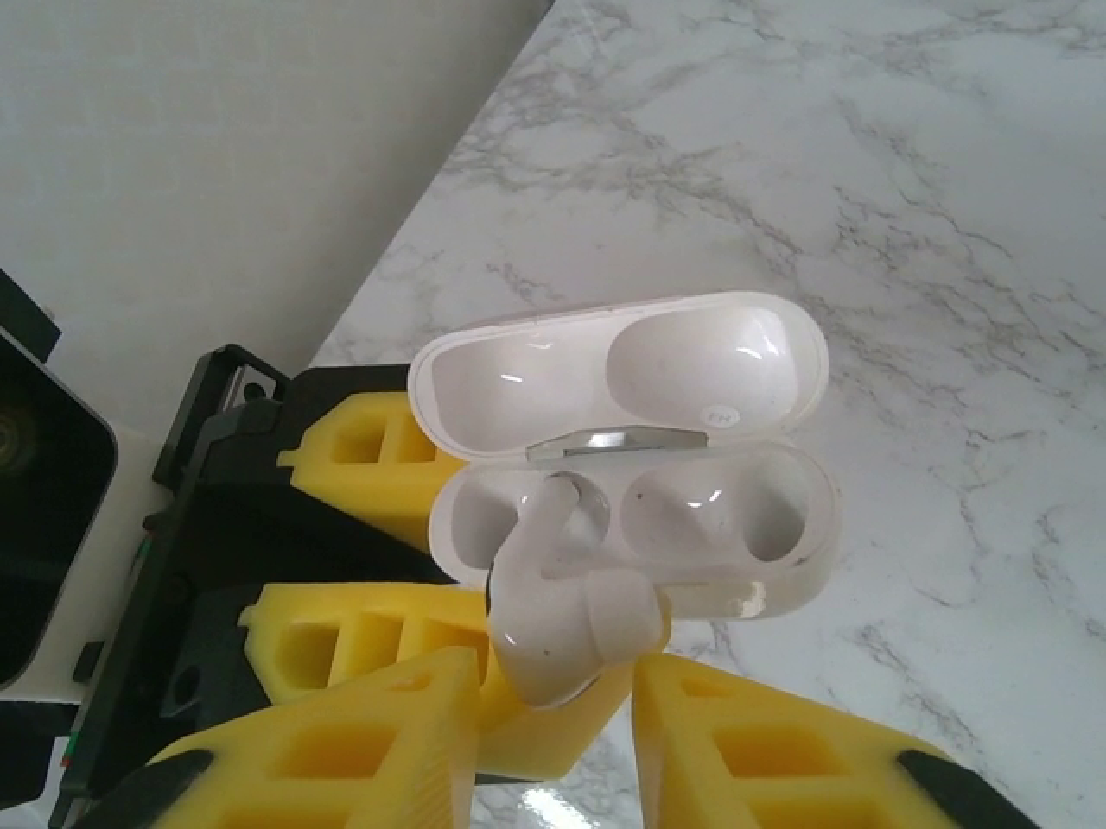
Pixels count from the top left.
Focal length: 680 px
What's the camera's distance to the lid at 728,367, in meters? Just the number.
0.092
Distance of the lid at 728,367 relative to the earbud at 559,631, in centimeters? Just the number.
4.1
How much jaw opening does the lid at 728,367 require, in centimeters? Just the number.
1.8
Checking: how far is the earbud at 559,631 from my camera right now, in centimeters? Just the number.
8.3
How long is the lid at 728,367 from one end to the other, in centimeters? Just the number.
6.0
